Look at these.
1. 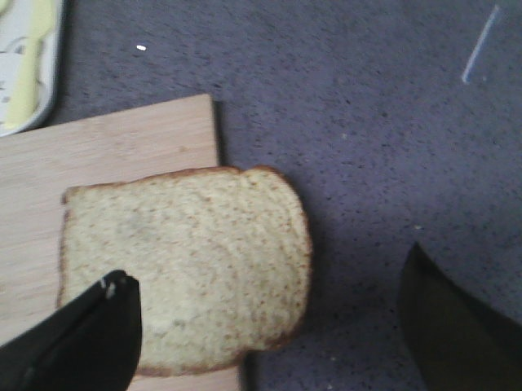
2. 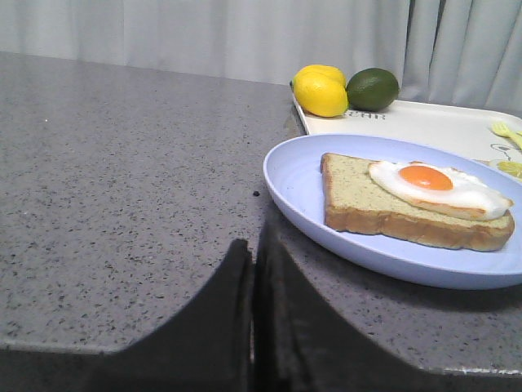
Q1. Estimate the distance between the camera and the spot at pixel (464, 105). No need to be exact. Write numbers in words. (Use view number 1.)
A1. eleven inches

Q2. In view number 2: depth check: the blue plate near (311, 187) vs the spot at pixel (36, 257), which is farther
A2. the blue plate near (311, 187)

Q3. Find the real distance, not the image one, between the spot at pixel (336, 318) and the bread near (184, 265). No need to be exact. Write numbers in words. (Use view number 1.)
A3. four inches

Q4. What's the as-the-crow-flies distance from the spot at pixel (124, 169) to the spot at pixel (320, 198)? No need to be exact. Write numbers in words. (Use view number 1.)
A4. five inches

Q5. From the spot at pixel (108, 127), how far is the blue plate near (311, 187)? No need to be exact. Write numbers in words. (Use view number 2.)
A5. nine inches

